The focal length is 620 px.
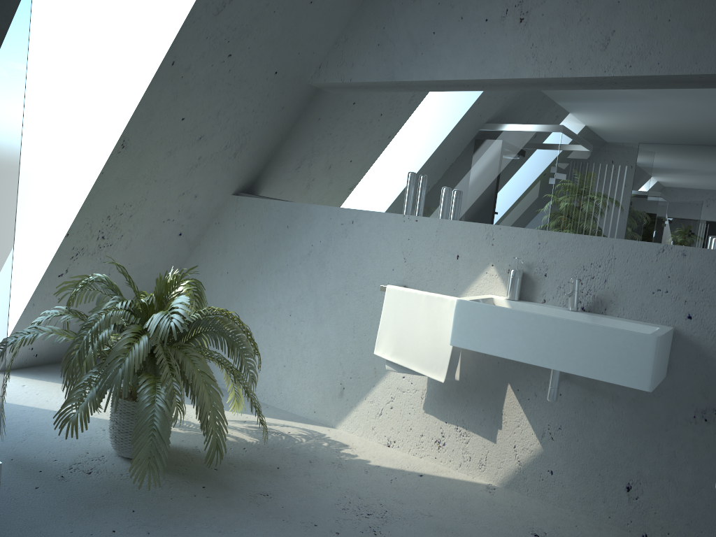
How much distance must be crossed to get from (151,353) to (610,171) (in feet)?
7.17

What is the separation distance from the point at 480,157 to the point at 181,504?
82.3 inches

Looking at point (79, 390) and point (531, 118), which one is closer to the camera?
point (79, 390)

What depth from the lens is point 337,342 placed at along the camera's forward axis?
346 centimetres

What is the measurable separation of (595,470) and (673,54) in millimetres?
1780

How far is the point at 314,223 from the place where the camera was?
11.6 ft

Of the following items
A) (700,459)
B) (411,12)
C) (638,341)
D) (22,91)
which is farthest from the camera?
(411,12)

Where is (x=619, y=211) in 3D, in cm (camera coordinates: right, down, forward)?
(116, -25, 276)

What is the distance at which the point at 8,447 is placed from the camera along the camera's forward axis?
2.73 metres

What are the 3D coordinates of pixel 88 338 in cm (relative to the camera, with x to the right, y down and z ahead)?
(-104, 27, 239)

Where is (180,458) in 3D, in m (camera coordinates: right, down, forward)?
(-0.81, 0.86, 2.83)

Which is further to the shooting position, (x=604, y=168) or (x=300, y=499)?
(x=604, y=168)

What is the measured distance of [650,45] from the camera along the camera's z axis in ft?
8.45

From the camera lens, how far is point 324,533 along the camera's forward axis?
2315 mm

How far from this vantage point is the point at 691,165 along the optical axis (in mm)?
2601

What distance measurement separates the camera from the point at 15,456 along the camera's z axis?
2.65 metres

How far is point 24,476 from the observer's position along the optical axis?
248 centimetres

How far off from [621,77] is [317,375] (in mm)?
2158

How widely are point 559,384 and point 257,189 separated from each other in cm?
223

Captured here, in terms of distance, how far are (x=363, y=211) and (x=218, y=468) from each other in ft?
4.88

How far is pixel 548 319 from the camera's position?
2.41 metres

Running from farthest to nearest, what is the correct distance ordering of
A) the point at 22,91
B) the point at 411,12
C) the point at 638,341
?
the point at 411,12 > the point at 638,341 > the point at 22,91

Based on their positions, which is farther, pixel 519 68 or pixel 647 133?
pixel 519 68
